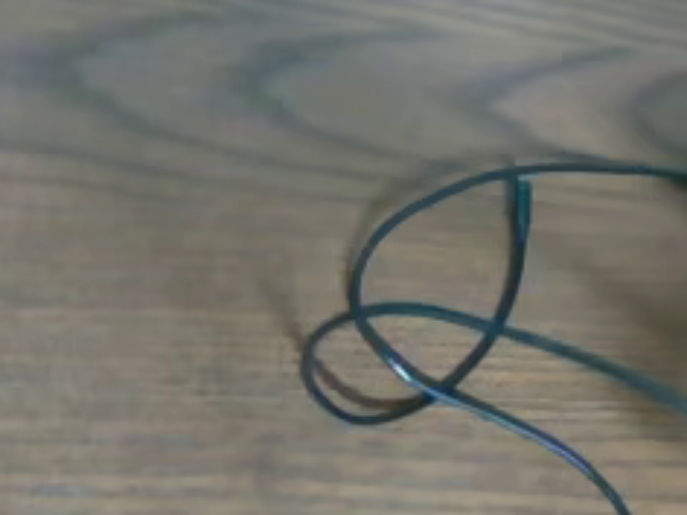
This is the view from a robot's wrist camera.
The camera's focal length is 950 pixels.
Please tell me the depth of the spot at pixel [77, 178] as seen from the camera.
17.2 inches.
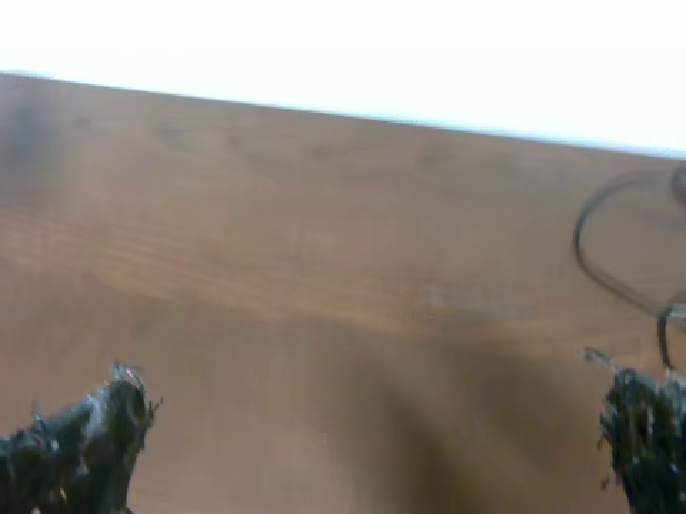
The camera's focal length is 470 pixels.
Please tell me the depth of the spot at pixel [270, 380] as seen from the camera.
14.0 inches.
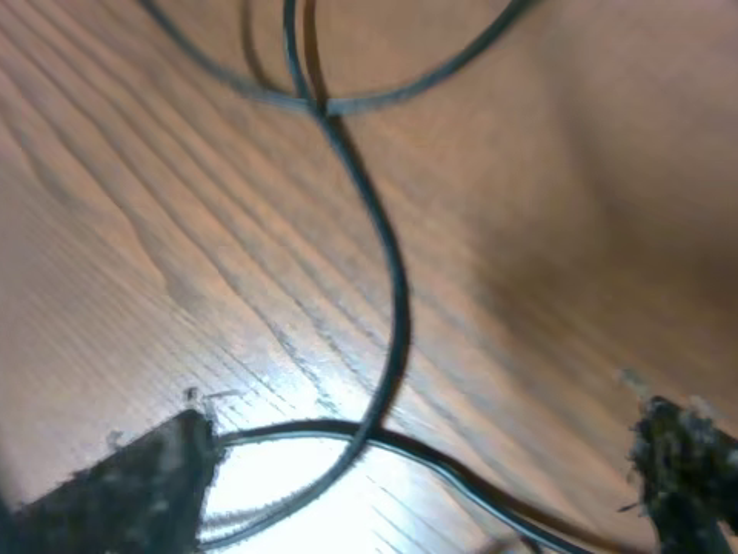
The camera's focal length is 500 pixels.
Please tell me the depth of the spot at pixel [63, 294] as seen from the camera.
9.2 inches.
